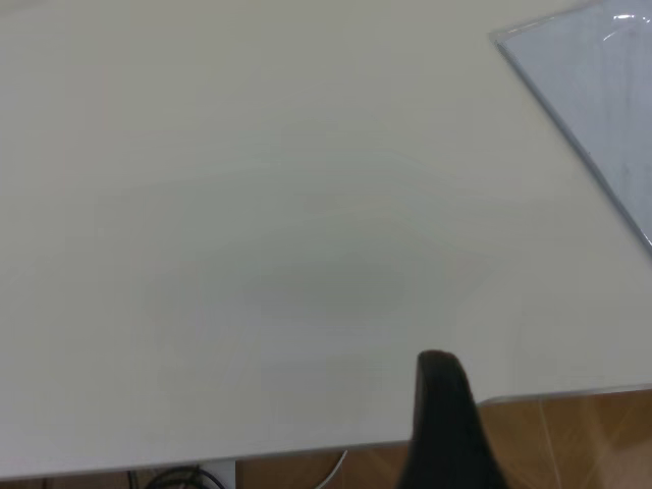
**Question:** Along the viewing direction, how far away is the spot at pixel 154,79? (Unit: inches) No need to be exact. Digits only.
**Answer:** 23

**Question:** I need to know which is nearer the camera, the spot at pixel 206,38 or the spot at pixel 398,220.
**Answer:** spot at pixel 398,220

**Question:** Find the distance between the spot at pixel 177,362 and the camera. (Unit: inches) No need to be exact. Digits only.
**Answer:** 19

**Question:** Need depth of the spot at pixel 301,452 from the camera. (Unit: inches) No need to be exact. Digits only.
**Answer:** 18

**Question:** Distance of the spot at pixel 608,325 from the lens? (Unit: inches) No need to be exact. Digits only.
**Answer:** 19

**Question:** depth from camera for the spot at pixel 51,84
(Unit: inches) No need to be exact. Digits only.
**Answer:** 23

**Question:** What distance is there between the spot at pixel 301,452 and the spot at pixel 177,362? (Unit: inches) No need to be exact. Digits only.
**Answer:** 4

